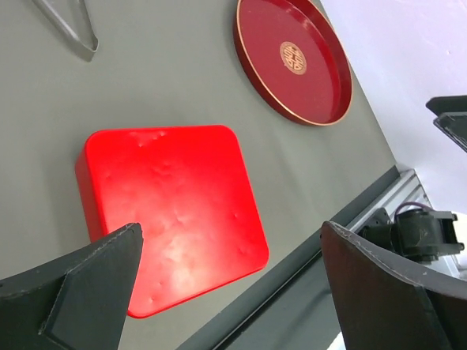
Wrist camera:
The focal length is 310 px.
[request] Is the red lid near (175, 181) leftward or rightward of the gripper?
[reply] The answer is left.
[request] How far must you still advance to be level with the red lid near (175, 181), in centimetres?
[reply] Approx. 13.5 centimetres.
